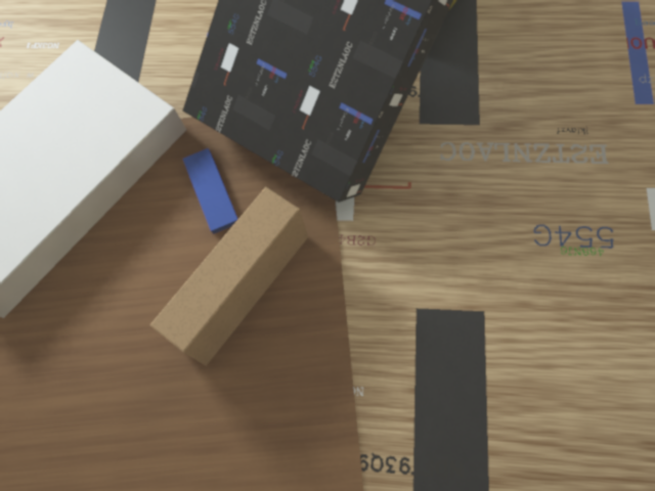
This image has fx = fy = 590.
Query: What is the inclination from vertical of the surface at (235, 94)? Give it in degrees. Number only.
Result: 52
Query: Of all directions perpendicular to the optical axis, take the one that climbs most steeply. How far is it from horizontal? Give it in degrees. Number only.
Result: 21
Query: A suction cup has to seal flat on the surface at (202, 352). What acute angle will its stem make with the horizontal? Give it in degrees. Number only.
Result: 0
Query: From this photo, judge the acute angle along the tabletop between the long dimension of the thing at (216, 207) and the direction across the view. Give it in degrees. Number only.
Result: 67
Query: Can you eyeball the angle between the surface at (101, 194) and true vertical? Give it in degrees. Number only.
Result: 0
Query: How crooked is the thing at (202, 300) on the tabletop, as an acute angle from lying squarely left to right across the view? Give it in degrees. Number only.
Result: 53
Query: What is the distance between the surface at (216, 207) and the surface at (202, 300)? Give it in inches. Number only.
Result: 3
